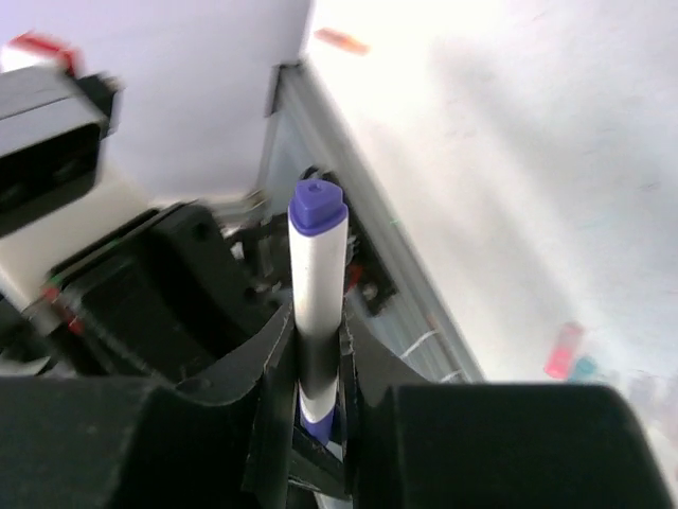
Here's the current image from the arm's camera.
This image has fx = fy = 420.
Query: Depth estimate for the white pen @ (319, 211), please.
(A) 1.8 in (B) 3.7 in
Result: (B) 3.7 in
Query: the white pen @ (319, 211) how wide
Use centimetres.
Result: 1.3 cm.
